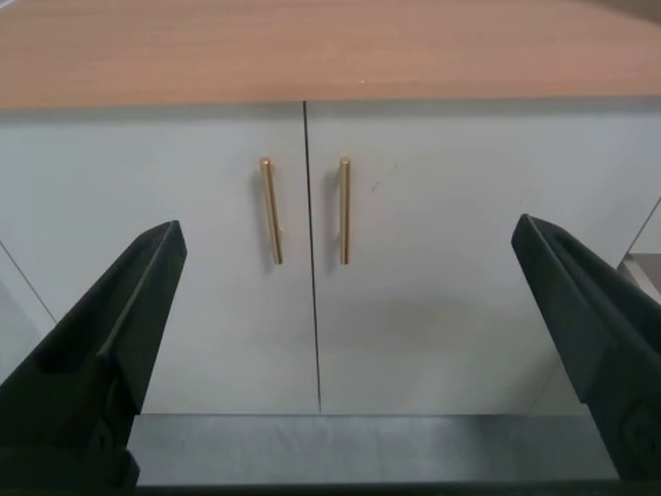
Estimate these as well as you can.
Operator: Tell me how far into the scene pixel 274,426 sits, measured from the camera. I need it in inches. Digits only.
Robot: 34.0
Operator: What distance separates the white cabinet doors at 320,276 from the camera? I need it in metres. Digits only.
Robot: 0.527
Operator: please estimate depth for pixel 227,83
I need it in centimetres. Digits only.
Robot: 36.1
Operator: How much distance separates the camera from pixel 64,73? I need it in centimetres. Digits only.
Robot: 37.1
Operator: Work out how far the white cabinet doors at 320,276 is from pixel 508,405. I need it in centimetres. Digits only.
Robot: 46.1
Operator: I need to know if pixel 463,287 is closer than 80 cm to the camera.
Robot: Yes.
